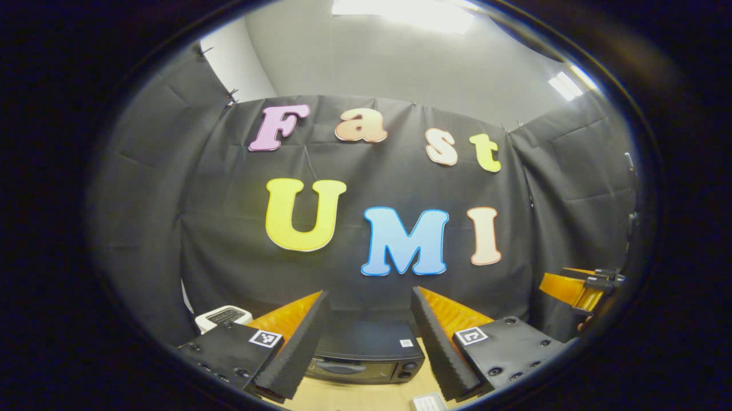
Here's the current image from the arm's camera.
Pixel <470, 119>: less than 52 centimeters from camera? No.
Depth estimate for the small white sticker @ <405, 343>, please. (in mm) About 327 millimeters.
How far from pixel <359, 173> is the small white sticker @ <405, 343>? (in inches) About 26 inches.
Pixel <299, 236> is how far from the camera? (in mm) About 645 millimeters.
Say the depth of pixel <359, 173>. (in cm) About 68 centimeters.
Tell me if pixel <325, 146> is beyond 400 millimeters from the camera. Yes.
